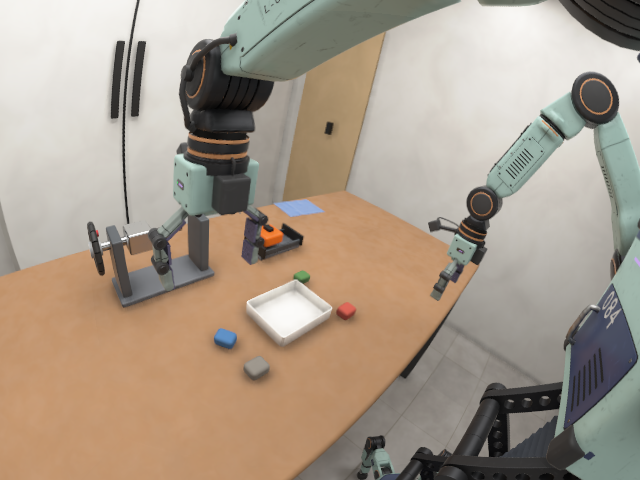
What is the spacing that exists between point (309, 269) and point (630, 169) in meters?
0.824

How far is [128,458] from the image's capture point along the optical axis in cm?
29.3

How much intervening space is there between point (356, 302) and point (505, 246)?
134.8cm

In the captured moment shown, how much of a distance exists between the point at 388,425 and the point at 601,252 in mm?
1556

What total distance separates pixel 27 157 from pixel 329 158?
217.1 centimetres

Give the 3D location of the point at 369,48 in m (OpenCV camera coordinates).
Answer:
(0.364, -1.410, 1.813)

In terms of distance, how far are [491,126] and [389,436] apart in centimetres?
179.7

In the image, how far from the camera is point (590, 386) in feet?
0.670

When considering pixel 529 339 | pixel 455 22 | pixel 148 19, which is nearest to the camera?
pixel 148 19

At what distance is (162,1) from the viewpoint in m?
1.116

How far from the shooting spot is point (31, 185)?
3.492ft

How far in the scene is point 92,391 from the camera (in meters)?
0.363

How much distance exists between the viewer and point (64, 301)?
0.499 m

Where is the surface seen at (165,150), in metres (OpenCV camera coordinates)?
(-1.020, -0.591, 1.683)

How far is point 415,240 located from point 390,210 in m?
0.940

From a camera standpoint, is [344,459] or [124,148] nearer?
[344,459]

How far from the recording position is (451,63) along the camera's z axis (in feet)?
4.905

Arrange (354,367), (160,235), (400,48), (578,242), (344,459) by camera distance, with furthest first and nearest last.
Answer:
(400,48)
(578,242)
(344,459)
(354,367)
(160,235)

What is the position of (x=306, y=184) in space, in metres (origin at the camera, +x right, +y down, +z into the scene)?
(-0.120, -0.495, 2.574)

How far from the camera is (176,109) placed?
1595mm

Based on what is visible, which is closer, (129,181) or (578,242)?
(578,242)

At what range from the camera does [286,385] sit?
1.658 feet

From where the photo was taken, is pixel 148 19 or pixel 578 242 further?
pixel 578 242
